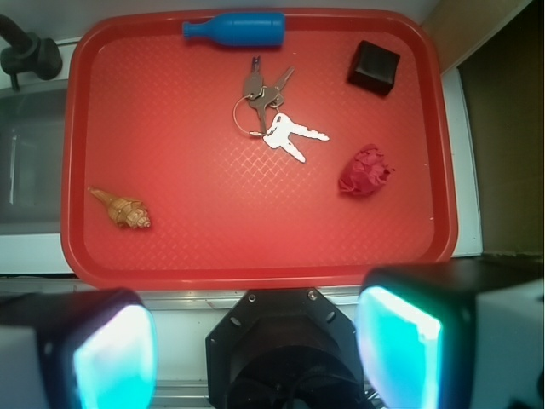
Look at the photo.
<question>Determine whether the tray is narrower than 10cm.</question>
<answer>no</answer>
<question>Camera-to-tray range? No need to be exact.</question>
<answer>29cm</answer>
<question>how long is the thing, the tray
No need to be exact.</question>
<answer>42cm</answer>
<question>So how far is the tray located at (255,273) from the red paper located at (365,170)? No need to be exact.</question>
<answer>16cm</answer>
